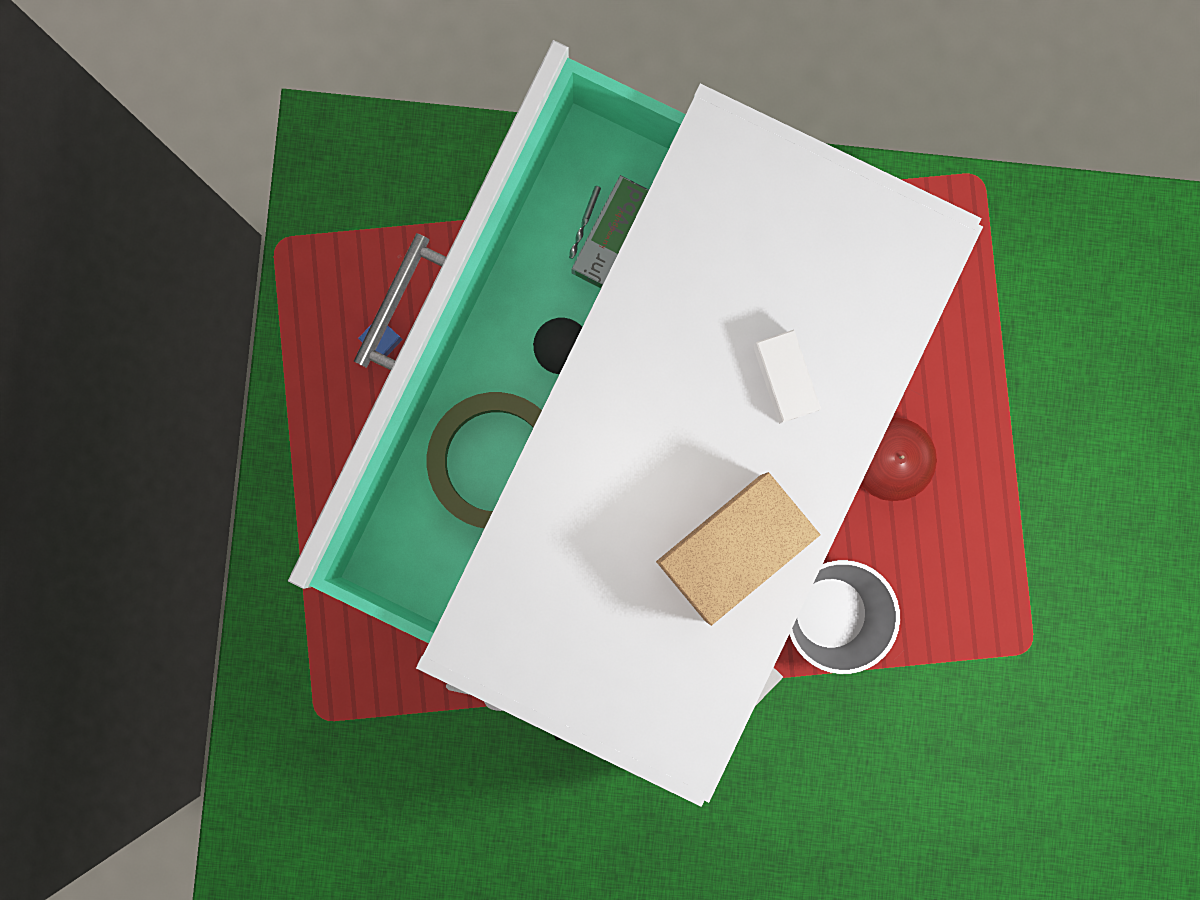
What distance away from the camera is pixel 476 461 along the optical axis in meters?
1.419

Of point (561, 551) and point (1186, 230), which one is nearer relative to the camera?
point (561, 551)

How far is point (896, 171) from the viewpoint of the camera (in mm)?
1579

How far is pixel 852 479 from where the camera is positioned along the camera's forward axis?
1.292m

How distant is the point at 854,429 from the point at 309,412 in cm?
50.1

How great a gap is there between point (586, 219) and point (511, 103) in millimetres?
1152

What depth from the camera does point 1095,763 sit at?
5.108ft

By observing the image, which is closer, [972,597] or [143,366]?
[972,597]

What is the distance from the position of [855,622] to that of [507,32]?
1260 millimetres

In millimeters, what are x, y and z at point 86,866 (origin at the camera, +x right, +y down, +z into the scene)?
(-528, 428, 1914)

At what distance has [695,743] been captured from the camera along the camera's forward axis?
50.48 inches

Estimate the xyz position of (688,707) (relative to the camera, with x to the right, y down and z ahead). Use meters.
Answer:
(0.061, 0.177, 1.283)

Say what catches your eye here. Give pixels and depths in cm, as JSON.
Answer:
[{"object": "box", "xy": [738, 548], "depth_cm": 122.8}, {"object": "cup", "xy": [846, 618], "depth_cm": 155.6}]

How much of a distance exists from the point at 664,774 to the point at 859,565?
0.292m

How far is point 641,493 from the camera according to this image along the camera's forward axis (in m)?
1.290

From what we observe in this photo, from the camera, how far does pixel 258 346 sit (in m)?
1.567

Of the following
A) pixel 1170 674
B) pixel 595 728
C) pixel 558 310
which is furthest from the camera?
pixel 1170 674

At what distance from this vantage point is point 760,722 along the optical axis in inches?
61.26
